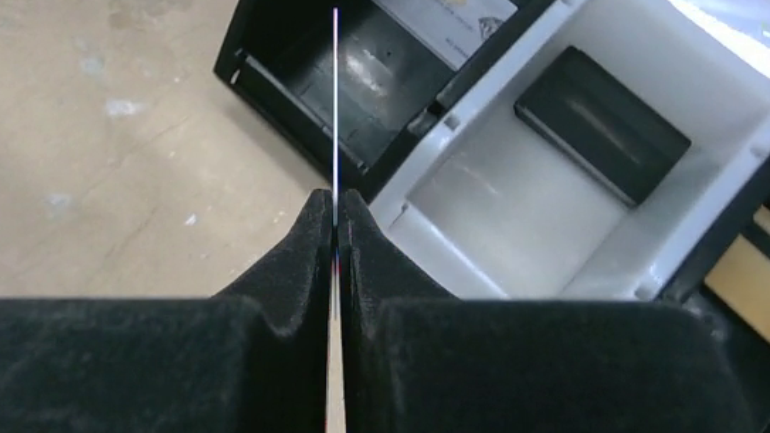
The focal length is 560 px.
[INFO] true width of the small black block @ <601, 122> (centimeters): 5
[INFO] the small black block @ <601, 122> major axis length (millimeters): 89
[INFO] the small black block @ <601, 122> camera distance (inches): 13
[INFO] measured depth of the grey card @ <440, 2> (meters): 0.36
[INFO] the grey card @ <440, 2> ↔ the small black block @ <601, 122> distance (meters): 0.12
